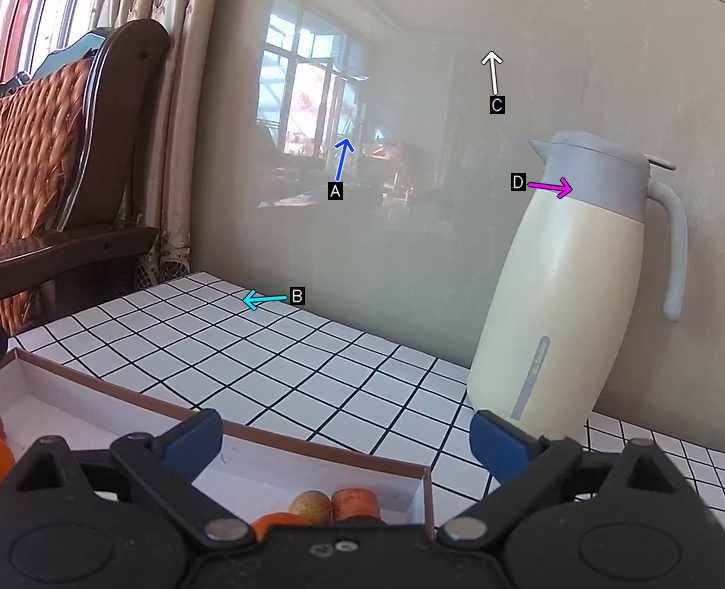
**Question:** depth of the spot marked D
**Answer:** Approximately 286 mm

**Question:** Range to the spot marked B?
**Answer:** Approximately 521 mm

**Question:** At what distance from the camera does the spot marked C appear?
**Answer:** Approximately 390 mm

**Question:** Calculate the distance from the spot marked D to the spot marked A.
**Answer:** Approximately 297 mm

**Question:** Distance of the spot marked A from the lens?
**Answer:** Approximately 491 mm

